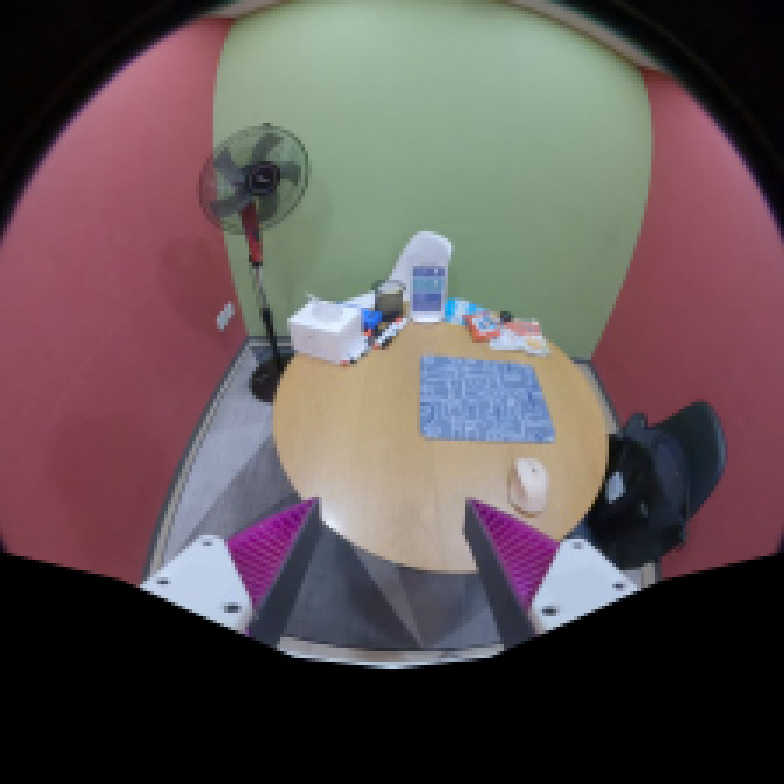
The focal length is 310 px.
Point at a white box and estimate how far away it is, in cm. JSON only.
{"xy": [323, 330], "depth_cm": 67.6}
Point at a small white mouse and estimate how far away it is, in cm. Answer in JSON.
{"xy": [530, 484], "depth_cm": 47.1}
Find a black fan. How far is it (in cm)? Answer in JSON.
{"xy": [253, 176], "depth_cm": 76.6}
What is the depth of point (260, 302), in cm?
131.7
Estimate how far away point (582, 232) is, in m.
1.271
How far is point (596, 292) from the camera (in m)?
1.528
